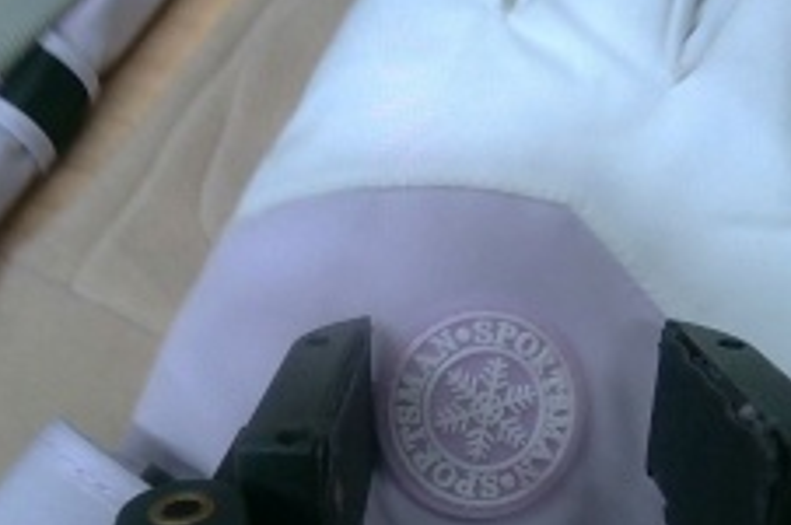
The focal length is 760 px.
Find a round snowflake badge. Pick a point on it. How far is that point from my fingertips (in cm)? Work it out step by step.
Where the fingertips would meet: at (499, 393), depth ≈ 11.2 cm
Round snowflake badge: at (484, 404), depth ≈ 9.9 cm
Forward = object depth − fingertip depth = 9.9 − 11.2 = -1.3 cm
Right of the fingertips ≈ -0.3 cm
Down from the fingertips ≈ 0.1 cm
Straight-line distance = √(forward² + right² + down²) = √((-1.3)² + (-0.3)² + 0.1²) = 1.3 cm
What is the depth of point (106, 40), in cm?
18.2
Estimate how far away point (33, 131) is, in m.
0.165
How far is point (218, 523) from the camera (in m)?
0.065
